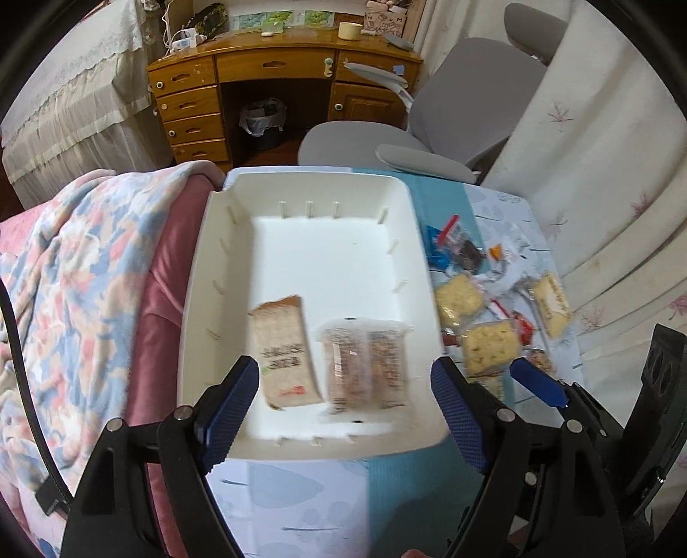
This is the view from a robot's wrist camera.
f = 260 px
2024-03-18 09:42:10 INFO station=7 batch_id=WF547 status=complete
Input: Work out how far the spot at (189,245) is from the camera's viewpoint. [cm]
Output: 54.4 cm.
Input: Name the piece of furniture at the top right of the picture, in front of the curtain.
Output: A grey office chair
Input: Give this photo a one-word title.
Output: Sorting
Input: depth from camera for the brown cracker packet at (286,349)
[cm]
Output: 28.8 cm.
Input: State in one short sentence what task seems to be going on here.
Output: Packaged food seems to be being moved between the table and a container by a gripper.
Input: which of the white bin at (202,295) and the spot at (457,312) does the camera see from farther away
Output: The spot at (457,312).
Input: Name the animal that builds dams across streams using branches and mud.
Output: The beaver
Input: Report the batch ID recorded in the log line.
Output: The batch ID is WF547.
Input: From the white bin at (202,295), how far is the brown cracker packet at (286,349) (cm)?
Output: 11.0 cm.
